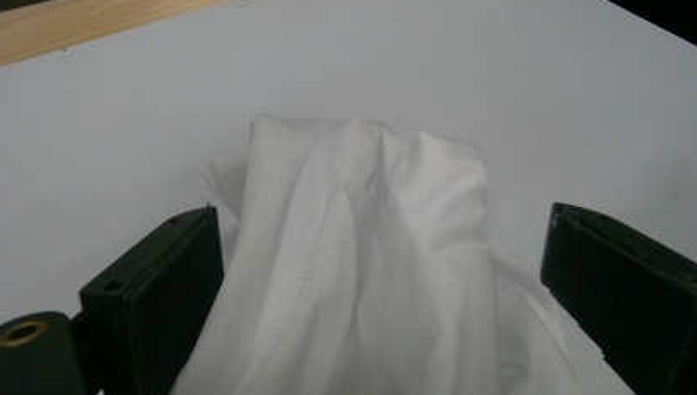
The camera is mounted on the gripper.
Query: Any idea how far the spot at (451, 120) is from the crumpled white cloth at pixel (366, 277)?
[A] 53 millimeters
[B] 31 millimeters
[C] 158 millimeters
[D] 91 millimeters
Result: C
Query: Let me check the distance from the spot at (77, 176) to the spot at (101, 58).
[A] 409 millimeters
[B] 188 millimeters
[C] 87 millimeters
[D] 887 millimeters
Result: C
Query: Where along the depth axis is the crumpled white cloth at pixel (366, 277), counting from the camera?
[A] 55 millimeters
[B] 91 millimeters
Result: B
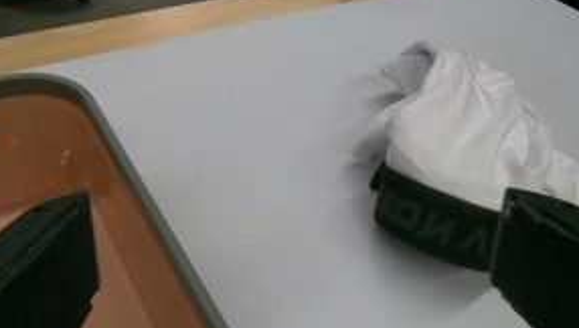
Query: Any idea how far the waistband at pixel (428, 215) is from the bin at pixel (148, 209)?
[A] 156 millimeters
[B] 74 millimeters
Result: A
Query: Let me check the distance from the garment at pixel (474, 132) to the spot at (347, 181).
[A] 191 millimeters
[B] 90 millimeters
Result: B
Query: Where along the depth axis is the spot at (484, 314), counting from the camera?
[A] 108 millimeters
[B] 422 millimeters
[C] 268 millimeters
[D] 170 millimeters
Result: C
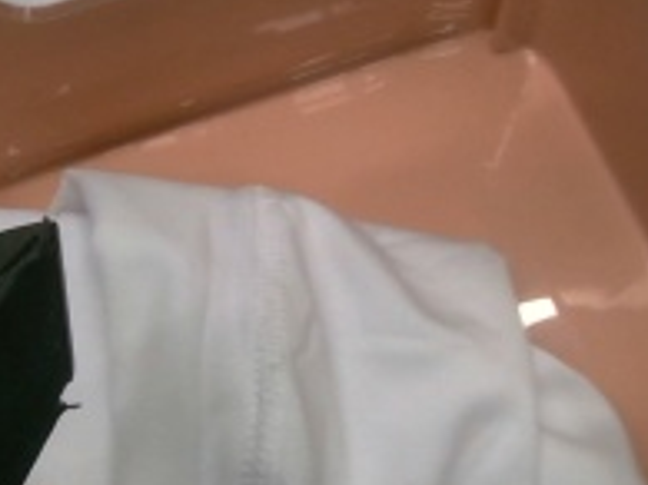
Query: Any idea how far the spot at (141, 420) is from the spot at (247, 370)?
Result: 21 millimeters.
Query: Let me check the distance from the spot at (171, 460) to the spot at (234, 357).
Result: 20 millimeters.
Query: Where along the depth axis is the spot at (264, 373), counting from the camera?
[A] 121 millimeters
[B] 256 millimeters
Result: A
